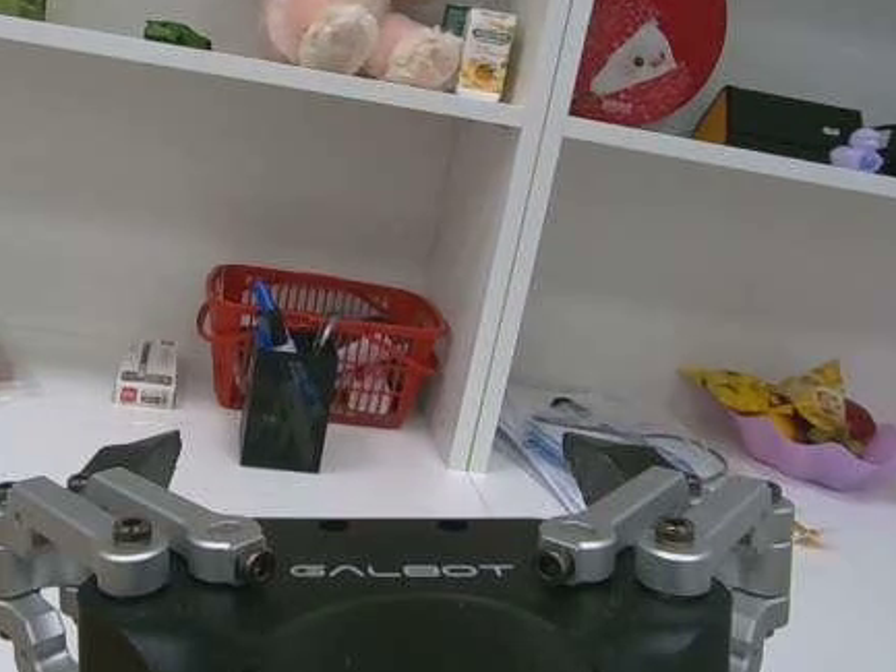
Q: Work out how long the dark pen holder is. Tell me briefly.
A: Somewhere around 4.5 inches.
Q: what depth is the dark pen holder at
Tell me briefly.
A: Around 25.6 inches.
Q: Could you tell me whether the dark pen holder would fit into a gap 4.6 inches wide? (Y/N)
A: Y
